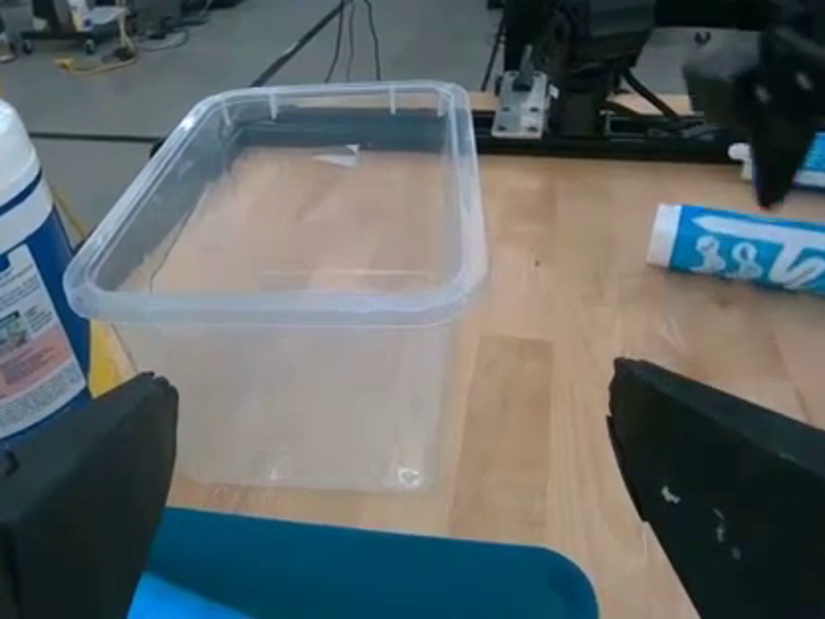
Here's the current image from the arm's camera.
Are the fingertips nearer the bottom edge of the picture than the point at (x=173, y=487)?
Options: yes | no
no
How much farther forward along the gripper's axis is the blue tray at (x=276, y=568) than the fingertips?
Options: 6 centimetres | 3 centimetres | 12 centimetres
12 centimetres
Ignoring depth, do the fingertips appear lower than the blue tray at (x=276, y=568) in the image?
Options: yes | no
no
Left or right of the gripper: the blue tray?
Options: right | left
left
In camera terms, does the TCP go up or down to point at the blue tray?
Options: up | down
down
